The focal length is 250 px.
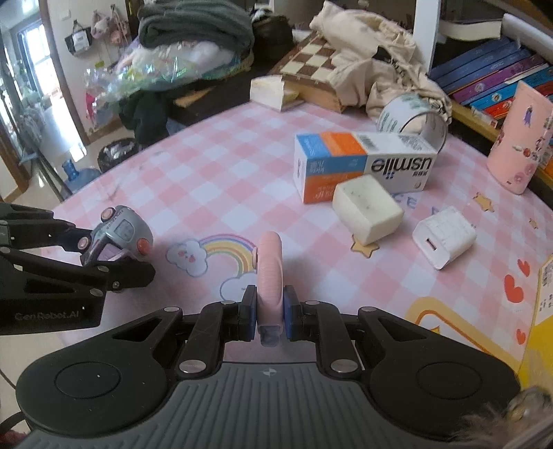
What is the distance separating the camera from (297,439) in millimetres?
35

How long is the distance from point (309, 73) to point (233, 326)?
0.41 metres

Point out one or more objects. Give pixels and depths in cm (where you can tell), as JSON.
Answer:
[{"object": "slim pink cutter", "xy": [270, 266], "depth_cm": 14.5}, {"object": "pink cup", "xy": [522, 138]}, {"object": "white charger", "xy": [444, 237], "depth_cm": 18.4}, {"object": "tape roll", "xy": [411, 116], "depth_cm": 22.9}, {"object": "cream foam block", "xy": [366, 207], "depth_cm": 20.4}]

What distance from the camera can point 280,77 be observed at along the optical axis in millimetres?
365

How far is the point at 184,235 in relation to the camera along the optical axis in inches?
8.98

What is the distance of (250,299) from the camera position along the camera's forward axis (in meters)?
0.12

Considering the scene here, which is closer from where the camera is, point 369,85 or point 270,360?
point 270,360

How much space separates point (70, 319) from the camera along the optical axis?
0.284ft

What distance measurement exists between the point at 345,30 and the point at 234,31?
7.86 inches

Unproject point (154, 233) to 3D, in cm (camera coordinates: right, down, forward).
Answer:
(-10.7, 0.3, 23.1)

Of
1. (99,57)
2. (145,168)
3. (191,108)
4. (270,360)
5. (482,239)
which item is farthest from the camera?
(99,57)

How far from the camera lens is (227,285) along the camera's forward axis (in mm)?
195

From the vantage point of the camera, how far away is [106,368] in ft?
0.16

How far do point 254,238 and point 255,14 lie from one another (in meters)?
0.51

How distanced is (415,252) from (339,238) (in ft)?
0.24

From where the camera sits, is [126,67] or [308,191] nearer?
[308,191]

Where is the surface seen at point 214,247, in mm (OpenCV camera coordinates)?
(-45, 14, 219)

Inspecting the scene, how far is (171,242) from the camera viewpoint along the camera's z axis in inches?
8.81
